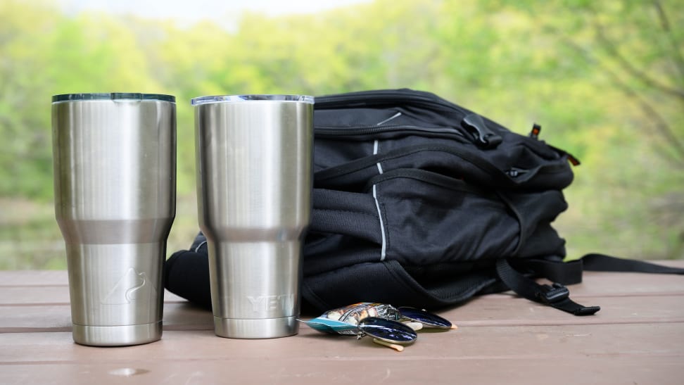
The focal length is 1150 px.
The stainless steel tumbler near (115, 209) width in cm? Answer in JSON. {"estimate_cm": 9.6}
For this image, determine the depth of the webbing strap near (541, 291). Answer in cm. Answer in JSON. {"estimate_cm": 116.6}
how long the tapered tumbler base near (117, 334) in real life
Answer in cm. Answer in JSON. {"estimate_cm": 7.3}
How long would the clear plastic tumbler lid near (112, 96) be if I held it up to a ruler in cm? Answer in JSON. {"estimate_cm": 9.8}
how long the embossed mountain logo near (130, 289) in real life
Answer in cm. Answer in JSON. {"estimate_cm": 4.2}
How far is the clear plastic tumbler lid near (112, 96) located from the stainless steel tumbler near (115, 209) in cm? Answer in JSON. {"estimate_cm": 9.0}
